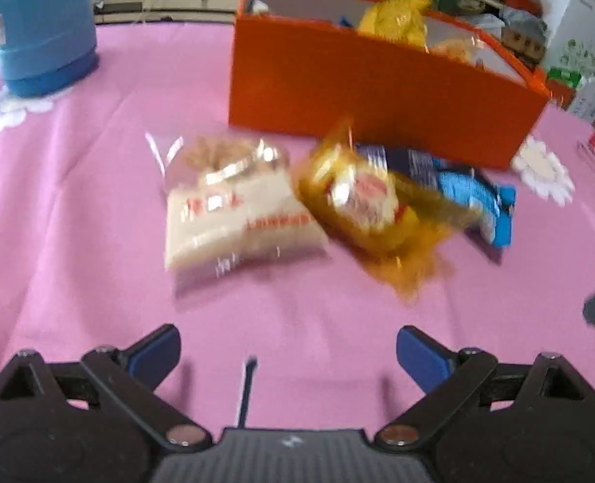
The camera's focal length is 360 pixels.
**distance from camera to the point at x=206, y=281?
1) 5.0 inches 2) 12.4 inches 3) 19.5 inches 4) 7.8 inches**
4

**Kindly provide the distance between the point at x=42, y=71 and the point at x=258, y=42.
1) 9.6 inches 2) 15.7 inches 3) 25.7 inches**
1

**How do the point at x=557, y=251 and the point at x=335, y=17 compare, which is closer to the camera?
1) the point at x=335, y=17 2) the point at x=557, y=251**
2

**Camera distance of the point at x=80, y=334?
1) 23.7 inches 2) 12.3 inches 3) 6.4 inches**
3

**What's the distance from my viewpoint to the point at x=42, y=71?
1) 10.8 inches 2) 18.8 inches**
1

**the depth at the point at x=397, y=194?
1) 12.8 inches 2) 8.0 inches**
2

